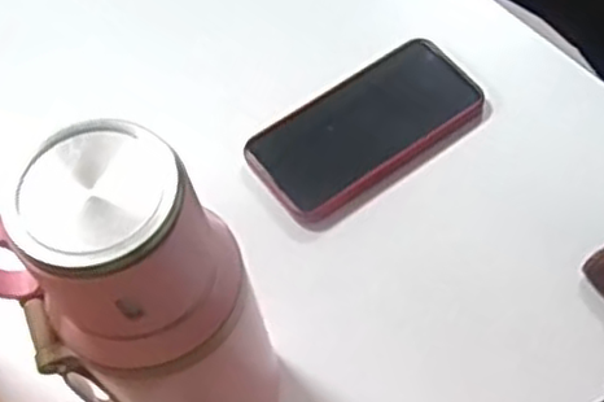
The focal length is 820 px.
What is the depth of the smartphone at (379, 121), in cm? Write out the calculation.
Edge pixels: (270, 192), (461, 69)
Physical size across the line of sight ≈ 15.6 cm
Size in pixels = √((461 - 270)² + (192 - 69)²) = 227 px
Depth = focal length · physical size / size in pixels = 820 · 15.6 / 227 = 56.4 cm
